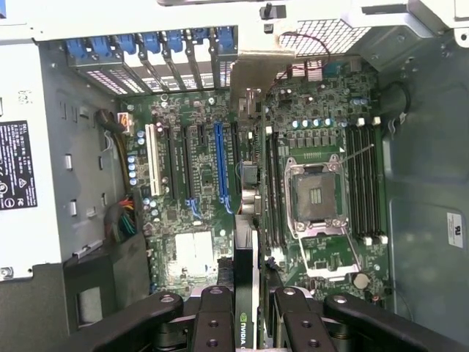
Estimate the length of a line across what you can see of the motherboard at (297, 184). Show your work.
Actual span ≈ 30.5 cm
Edges: (141, 197), (382, 178)
Span in pixels = √((382 − 141)² + (197 − 178)²) = 242 px
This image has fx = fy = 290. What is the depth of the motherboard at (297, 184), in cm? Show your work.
Depth = focal length × actual span / span in pixels = 290 × 30.5 / 242 = 36.5 cm
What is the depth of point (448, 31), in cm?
22.2
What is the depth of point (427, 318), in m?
0.306
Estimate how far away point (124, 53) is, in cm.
24.7
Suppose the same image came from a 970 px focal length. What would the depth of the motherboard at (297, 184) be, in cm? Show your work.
Depth = focal length × actual span / span in pixels = 970 × 30.5 / 242 = 122.3 cm
